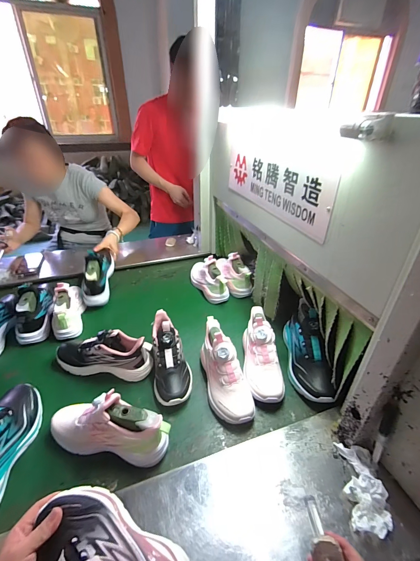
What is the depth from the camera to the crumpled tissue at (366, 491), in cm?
46.6
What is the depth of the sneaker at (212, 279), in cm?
100.9
